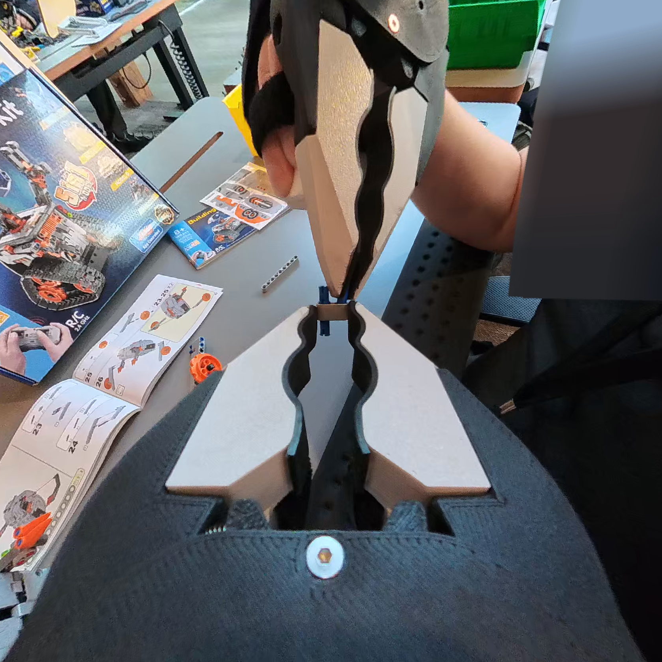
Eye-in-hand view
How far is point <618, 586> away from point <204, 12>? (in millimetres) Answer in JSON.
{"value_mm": 6011}
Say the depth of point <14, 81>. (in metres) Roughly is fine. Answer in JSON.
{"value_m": 0.38}
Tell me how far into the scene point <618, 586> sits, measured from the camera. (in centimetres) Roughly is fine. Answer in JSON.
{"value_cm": 17}
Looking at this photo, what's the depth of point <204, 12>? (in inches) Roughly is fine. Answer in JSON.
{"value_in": 162}
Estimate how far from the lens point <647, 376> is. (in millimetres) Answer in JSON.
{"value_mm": 174}
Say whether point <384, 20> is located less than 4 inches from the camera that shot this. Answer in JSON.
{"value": false}
